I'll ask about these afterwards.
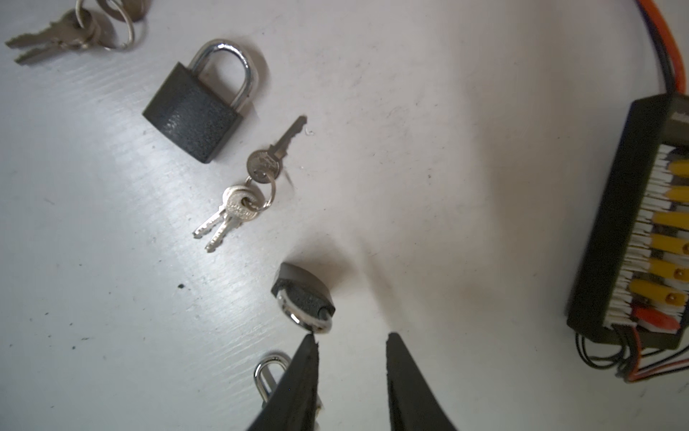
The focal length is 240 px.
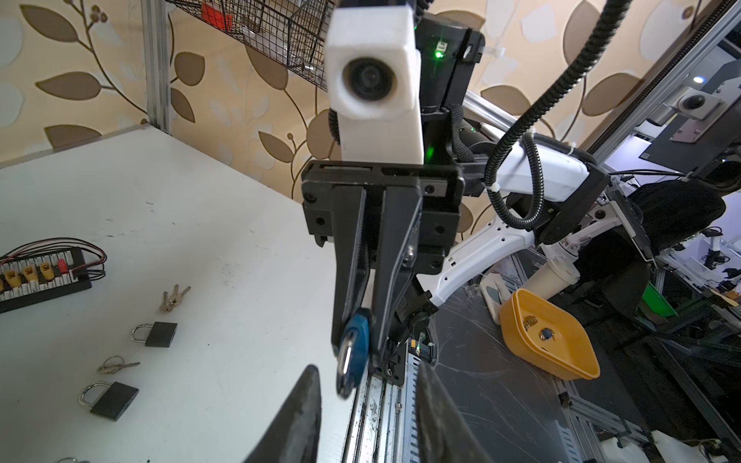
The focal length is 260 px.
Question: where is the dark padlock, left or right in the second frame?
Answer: Left

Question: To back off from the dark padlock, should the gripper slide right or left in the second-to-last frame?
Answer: Right

